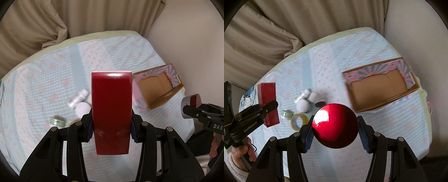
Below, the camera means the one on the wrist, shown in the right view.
Question: At what distance from the camera does the patterned bedspread at (336, 55) appear? Use millimetres.
Answer: About 503 mm.

Question: Depth estimate for the white bottle at (302, 95), please. Use millimetres.
Answer: About 444 mm.

Question: What's the camera's distance to the glossy red lid at (335, 124)? Use millimetres.
Answer: About 89 mm.

Question: Estimate the true distance between the white bottle at (302, 95) and the yellow tape roll at (298, 121). Use millimetres.
Answer: About 147 mm.

Question: what depth is the white-lidded jar at (302, 105) at
Use millimetres.
Answer: About 413 mm.

Question: How distant is the small green jar at (286, 114) from the white-lidded jar at (302, 105)? Use millimetres.
Answer: About 140 mm.

Question: I want the one farther from the camera, the spot at pixel (334, 140) or the dark-lidded jar at (320, 101).
Answer: The dark-lidded jar at (320, 101).

Question: The spot at pixel (283, 37) is how far from the camera? Use millimetres.
Answer: About 506 mm.

